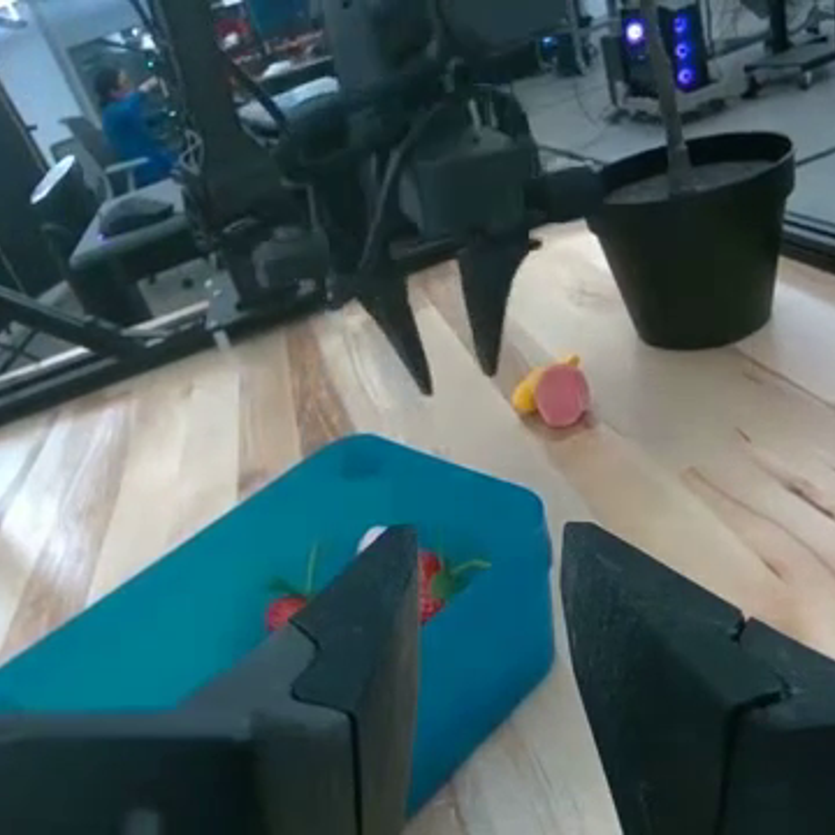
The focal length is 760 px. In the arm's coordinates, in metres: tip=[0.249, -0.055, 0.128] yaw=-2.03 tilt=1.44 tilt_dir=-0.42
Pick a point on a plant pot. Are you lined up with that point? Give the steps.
Plant pot: at (692, 242)
Spot straight below the gripper: below the image
Gap right in the image ≈ 0.120 m
Gap up in the image ≈ 0.317 m
Image right, in the arm's axes = (cos(yaw), sin(yaw)) = (cos(-2.03), sin(-2.03)) = (-0.443, -0.896)
Image up, in the arm's axes = (-sin(yaw), cos(yaw)) = (0.896, -0.443)
Move = gap right · image right + gap up · image up = 0.120 · (-0.443, -0.896) + 0.317 · (0.896, -0.443) = (0.231, -0.248) m
Goal = tip + move = (0.249, -0.055) + (0.231, -0.248) = (0.480, -0.303) m
Distance to move = √(0.231² + (-0.248)²) = 0.339 m
Lined up (within 0.02 m)? 0.339 ≥ 0.02, so no
